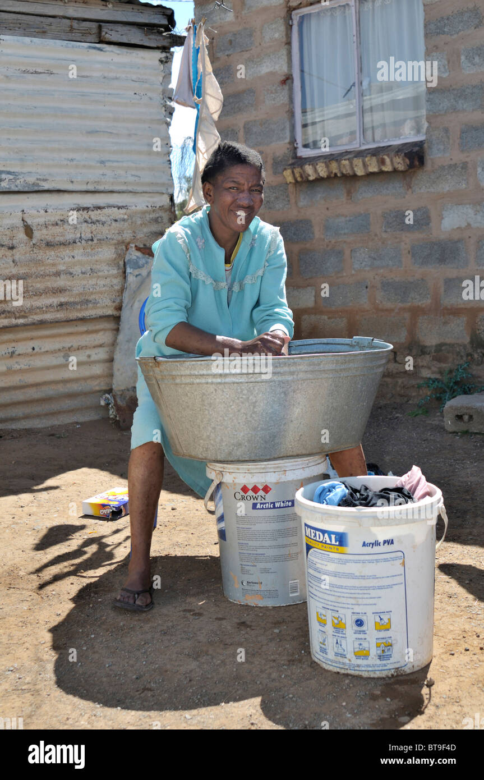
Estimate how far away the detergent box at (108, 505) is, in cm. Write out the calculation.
Edge pixels: (82, 503), (128, 503)
Physical span ≈ 24.4 cm
Apparent span = 128 − 82 = 46 px
Focal length ≈ 730 px
Depth = focal length × physical span / apparent span = 730 × 24.4 / 46 = 387.2 cm
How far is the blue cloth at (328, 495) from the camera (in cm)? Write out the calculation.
Edge pixels: (314, 493), (348, 493)
Physical span ≈ 10.5 cm
Apparent span = 348 − 314 = 34 px
Depth = focal length × physical span / apparent span = 730 × 10.5 / 34 = 225.4 cm
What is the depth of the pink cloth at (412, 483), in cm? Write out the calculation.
Edge pixels: (409, 470), (432, 495)
Physical span ≈ 11.0 cm
Apparent span = √((432 − 409)² + (495 − 470)²) = 34 px
Depth = focal length × physical span / apparent span = 730 × 11.0 / 34 = 236.2 cm
